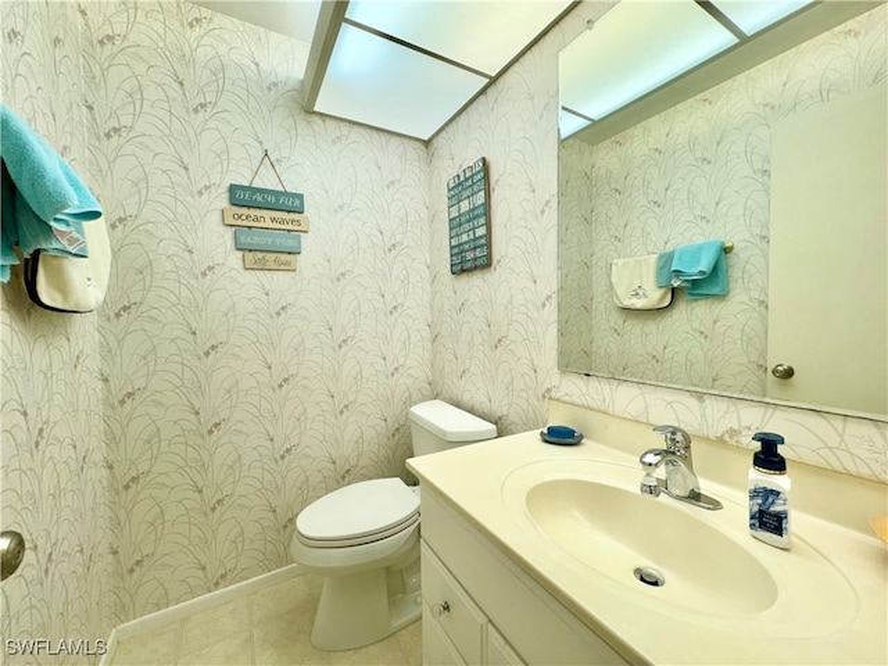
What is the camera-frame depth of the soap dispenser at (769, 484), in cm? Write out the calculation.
Edges: (768, 432), (769, 545)
Real size across the view ≈ 18.0 cm
Apparent size = √((769 − 768)² + (545 − 432)²) = 113 px
Focal length ≈ 350 px
Distance = focal length × real size / apparent size = 350 × 18.0 / 113 = 55.8 cm
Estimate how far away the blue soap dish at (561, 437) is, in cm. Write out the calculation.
Edges: (539, 434), (583, 436)
Real size across the view ≈ 12.4 cm
Apparent size = √((583 − 539)² + (436 − 434)²) = 44 px
Distance = focal length × real size / apparent size = 350 × 12.4 / 44 = 98.6 cm
